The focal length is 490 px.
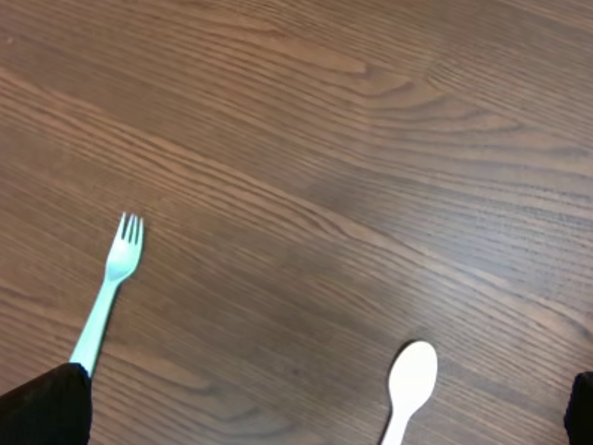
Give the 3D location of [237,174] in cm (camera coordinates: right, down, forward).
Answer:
(-4.7, -3.9, 40.1)

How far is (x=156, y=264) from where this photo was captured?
0.404 metres

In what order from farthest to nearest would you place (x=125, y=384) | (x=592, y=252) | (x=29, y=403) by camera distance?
(x=125, y=384) → (x=592, y=252) → (x=29, y=403)

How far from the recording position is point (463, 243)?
0.367 metres

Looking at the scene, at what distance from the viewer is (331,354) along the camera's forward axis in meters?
0.375

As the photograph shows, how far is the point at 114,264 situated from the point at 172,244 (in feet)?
0.159

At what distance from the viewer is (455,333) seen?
36.2 centimetres

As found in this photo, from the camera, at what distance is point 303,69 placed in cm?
40.0

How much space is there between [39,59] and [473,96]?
372mm

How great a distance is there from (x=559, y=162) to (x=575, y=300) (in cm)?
10.6

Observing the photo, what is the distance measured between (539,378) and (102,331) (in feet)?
1.118

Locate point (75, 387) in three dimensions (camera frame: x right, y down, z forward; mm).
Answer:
(-41, 30, 93)

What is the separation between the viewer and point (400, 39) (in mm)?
390

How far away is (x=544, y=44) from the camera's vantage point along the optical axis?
1.218 feet

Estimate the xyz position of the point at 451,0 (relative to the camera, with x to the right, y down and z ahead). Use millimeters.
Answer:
(127, -182, 386)

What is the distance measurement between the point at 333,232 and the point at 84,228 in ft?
0.679

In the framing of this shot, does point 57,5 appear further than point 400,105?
Yes

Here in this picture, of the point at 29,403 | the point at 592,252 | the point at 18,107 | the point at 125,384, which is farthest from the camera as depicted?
the point at 18,107

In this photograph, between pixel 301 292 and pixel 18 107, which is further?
pixel 18 107

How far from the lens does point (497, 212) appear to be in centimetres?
36.5

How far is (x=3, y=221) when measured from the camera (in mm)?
429

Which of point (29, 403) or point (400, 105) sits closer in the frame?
point (29, 403)

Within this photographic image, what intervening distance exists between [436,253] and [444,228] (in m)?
0.021
